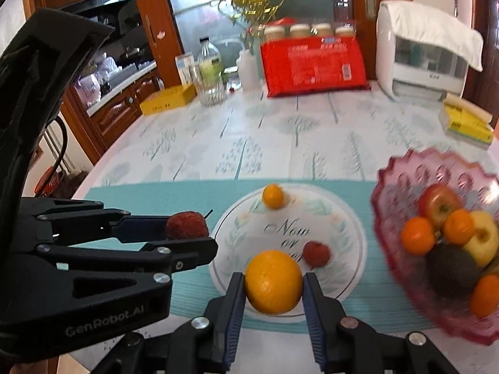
### Measuring sideways from the yellow box @ <173, 97>, which edge of the frame, right or left, could a ruler reach in the shortest distance?
a) left b) right
a

### Which half of the picture (left or right) would you mask so that the part of the yellow box @ <173, 97> disappears?
a) right b) left
b

### Towing the round orange @ <273, 276> and the bottle @ <246, 62> away from the lens together, is the bottle @ <246, 62> the trailing one?
a) no b) yes
a

